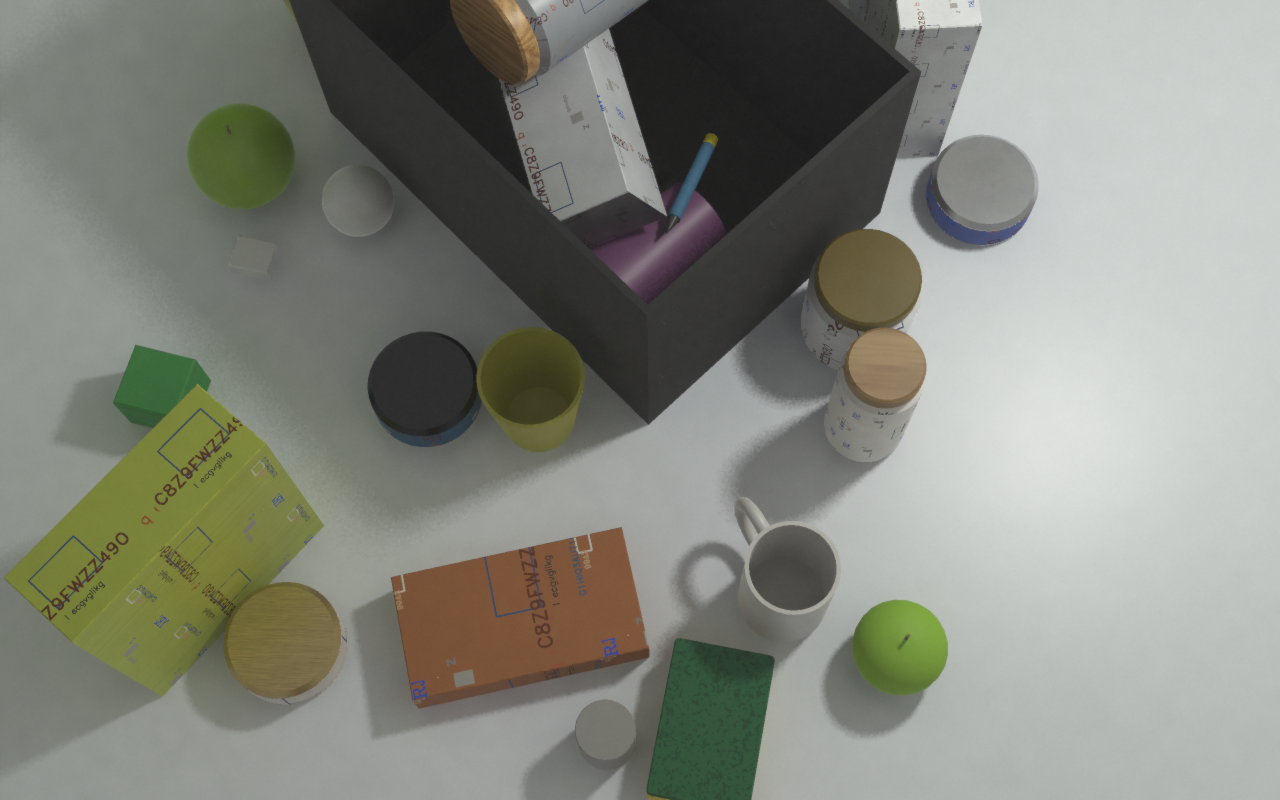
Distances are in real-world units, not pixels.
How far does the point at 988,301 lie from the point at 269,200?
1.890ft

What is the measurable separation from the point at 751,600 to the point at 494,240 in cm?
33.3

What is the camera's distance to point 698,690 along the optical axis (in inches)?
46.39

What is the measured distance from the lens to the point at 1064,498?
4.142 ft

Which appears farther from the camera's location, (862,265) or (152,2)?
(152,2)

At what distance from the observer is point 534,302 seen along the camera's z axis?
1.292m

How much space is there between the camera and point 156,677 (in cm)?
118.2

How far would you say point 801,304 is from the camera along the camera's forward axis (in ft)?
4.322

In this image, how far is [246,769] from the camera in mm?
1199

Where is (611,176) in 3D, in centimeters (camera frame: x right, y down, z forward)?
(-2.0, -15.7, 116.7)

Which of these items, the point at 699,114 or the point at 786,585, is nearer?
the point at 786,585

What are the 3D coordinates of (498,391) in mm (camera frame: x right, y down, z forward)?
(-107, -6, 1252)

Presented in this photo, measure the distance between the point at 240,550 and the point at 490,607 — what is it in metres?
0.181

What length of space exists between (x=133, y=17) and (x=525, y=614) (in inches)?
24.74

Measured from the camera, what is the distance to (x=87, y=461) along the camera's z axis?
1278 mm

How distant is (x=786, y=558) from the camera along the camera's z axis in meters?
1.244

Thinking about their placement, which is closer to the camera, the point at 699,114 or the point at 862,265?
the point at 862,265
